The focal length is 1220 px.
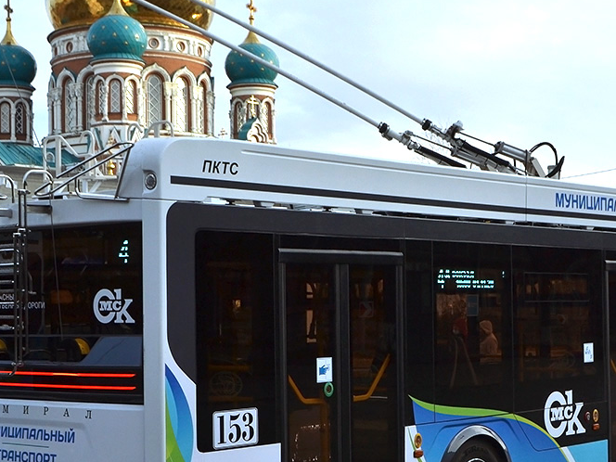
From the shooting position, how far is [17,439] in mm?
7611

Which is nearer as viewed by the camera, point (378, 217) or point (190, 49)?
point (378, 217)

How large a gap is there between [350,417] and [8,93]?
57313 mm

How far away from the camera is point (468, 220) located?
9.46 metres

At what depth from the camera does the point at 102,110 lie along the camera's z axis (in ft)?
182

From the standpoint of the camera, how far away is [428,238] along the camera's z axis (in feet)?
29.6

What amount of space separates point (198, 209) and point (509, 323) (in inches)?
134

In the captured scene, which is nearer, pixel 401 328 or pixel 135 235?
pixel 135 235

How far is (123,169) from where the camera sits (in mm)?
7294

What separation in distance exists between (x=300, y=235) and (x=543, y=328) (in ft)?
9.90

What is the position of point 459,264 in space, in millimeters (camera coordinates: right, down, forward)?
(1160, 259, 9288)

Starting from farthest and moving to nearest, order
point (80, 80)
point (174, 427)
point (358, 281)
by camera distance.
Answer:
point (80, 80) → point (358, 281) → point (174, 427)

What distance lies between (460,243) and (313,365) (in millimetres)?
1947

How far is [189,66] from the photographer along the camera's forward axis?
60.7m

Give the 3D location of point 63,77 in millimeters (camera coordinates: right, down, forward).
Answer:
(-11904, -7478, 59685)

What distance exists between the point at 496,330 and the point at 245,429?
288 centimetres

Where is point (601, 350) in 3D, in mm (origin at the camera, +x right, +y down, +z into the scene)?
(2599, 1055, 10719)

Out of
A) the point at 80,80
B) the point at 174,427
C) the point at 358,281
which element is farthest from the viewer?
the point at 80,80

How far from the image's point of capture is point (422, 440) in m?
8.73

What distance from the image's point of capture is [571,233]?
1048cm

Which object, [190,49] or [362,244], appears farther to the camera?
[190,49]

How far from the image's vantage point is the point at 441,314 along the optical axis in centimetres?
905

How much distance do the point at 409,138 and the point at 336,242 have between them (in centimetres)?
354
